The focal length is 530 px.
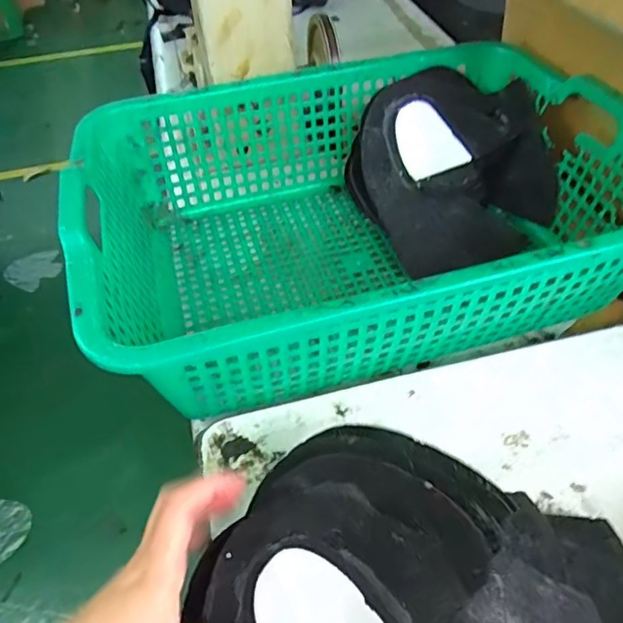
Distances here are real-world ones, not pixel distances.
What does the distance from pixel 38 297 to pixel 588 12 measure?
1591 millimetres

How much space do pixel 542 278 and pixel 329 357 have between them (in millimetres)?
169

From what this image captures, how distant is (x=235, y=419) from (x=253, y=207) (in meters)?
0.300

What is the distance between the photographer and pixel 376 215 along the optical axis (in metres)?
0.572

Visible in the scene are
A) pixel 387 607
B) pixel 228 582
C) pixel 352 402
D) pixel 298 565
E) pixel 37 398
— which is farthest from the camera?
pixel 37 398

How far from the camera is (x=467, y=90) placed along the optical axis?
625mm

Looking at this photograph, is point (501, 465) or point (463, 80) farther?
point (463, 80)

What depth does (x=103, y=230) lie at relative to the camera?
17.54 inches

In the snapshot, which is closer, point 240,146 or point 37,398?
point 240,146

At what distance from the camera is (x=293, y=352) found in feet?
1.242

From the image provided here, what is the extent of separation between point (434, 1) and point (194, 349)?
1.199m

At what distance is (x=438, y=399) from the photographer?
0.428 meters

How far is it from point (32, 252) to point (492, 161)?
1721 millimetres

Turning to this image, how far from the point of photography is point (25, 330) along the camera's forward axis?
5.196 feet

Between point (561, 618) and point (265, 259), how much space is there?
407mm

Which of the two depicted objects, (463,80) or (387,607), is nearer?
(387,607)

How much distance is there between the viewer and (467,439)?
40.6cm

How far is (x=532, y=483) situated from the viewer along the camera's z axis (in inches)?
14.93

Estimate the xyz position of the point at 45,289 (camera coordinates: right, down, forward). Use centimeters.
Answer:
(-83.7, -6.9, 167.7)

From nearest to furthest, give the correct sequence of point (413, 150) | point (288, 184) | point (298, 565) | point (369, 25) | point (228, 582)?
1. point (228, 582)
2. point (298, 565)
3. point (413, 150)
4. point (288, 184)
5. point (369, 25)

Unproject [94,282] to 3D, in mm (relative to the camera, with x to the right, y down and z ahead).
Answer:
(-152, -21, 372)

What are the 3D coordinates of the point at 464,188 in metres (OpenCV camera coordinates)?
(0.166, -0.133, 0.578)

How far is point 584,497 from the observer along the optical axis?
37.1 centimetres
